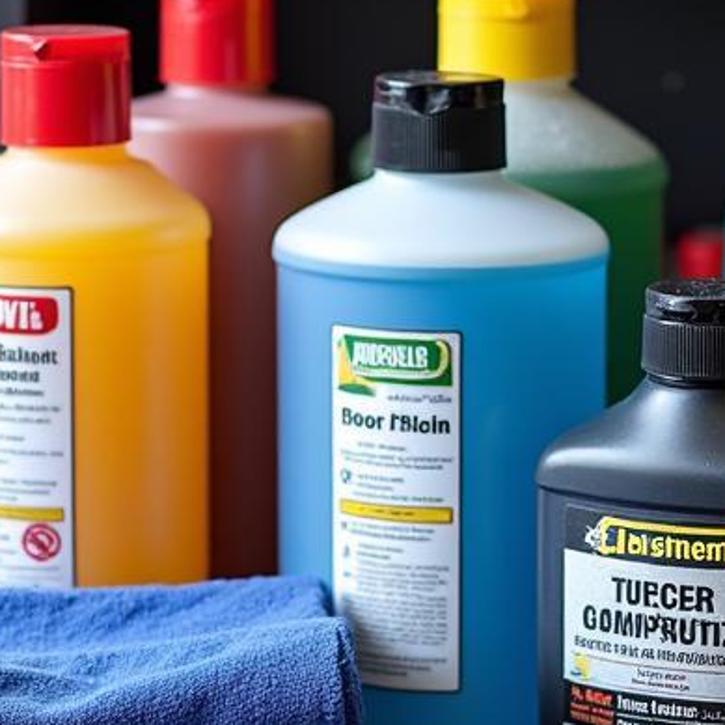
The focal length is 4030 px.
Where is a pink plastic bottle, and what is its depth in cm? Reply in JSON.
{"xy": [248, 209], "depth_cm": 132.8}
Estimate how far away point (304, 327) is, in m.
1.224
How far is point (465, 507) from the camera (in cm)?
121.1
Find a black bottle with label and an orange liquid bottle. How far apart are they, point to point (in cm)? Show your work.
Black bottle with label: pixel (705, 591), depth ≈ 114.6 cm
Orange liquid bottle: pixel (68, 340), depth ≈ 123.5 cm
Difference in the image plane ≈ 20.9 cm
Depth difference = 123.5 - 114.6 = 8.9 cm
Distance = sqrt(difference in the image plane^2 + depth difference^2) = sqrt(20.9^2 + 8.9^2) = 22.7 cm
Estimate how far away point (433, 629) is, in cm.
121.4
